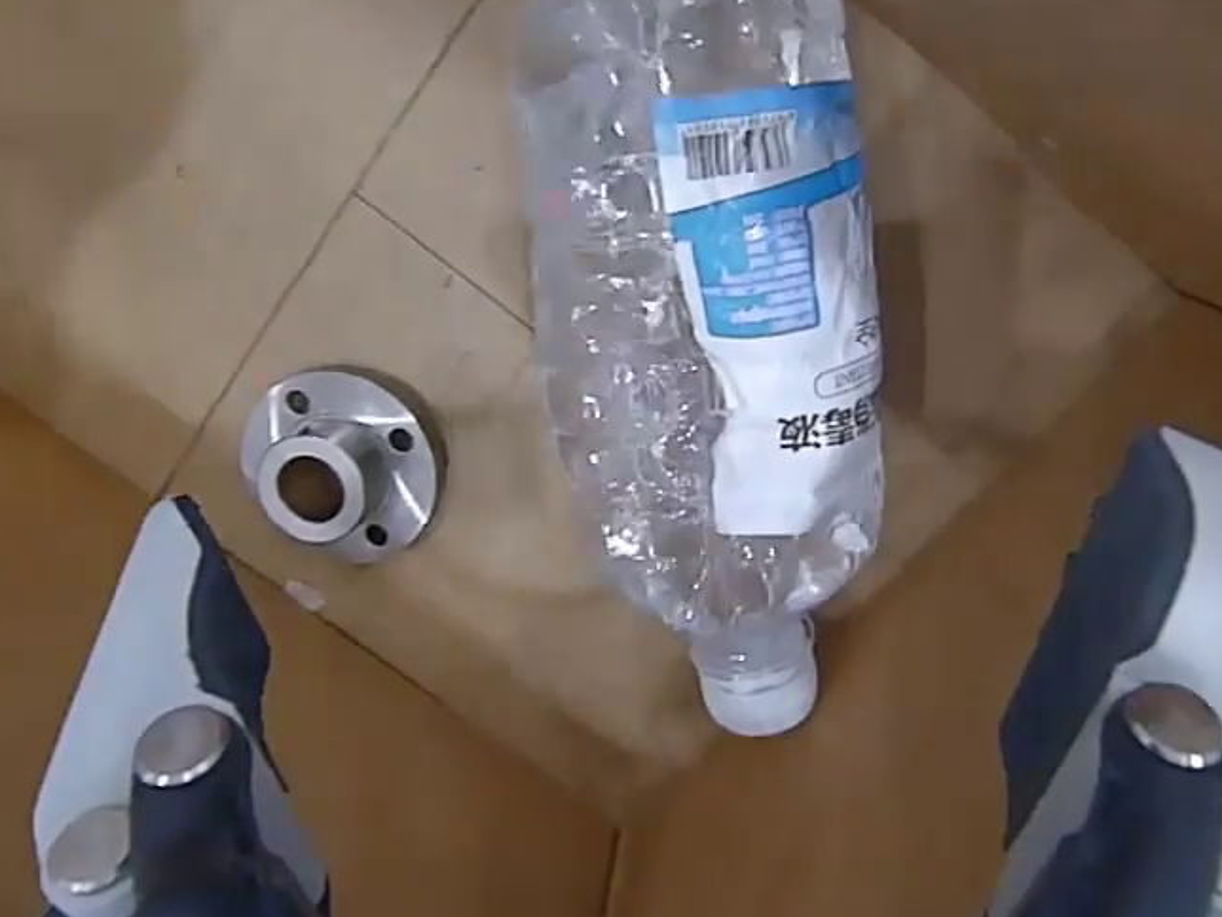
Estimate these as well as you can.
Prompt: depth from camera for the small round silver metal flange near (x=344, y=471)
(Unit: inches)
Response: 10 inches

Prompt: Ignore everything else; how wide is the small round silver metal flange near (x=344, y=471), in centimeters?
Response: 6 centimeters

